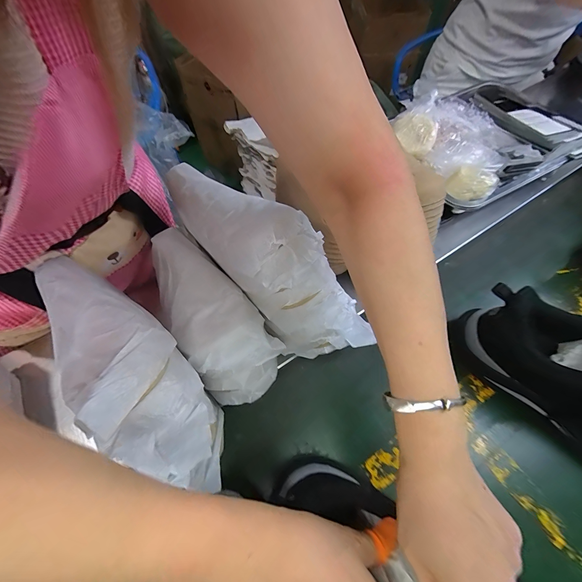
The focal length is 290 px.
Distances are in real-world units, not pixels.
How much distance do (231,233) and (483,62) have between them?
0.96m

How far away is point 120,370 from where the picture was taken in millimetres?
224

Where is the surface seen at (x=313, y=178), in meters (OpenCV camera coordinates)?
(0.016, -0.079, 0.202)

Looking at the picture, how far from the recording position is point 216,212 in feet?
1.03

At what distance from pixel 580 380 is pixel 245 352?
35.4cm

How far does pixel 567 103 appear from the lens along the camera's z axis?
0.74 m

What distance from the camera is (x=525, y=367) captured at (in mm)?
343

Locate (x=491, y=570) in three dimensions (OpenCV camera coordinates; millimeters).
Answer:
(122, 170, 174)

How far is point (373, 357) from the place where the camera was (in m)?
0.43

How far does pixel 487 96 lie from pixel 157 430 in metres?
0.85

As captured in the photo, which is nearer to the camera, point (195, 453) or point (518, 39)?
point (195, 453)

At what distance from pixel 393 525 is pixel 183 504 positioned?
0.601ft

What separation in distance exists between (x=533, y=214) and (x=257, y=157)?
597 mm

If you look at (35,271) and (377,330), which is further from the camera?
(35,271)

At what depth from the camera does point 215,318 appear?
31.1 centimetres

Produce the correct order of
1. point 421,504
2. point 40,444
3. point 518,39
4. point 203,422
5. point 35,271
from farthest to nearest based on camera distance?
point 518,39 → point 35,271 → point 203,422 → point 421,504 → point 40,444

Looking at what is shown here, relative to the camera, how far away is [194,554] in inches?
6.33

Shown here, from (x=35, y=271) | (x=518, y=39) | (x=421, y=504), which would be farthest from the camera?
(x=518, y=39)

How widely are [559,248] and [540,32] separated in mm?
569

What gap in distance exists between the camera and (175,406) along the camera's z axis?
9.72 inches

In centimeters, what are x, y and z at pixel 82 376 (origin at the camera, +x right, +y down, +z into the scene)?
(-17.8, 7.3, 24.5)

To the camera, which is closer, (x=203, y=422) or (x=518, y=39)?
(x=203, y=422)

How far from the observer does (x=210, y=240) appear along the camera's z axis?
31.9cm
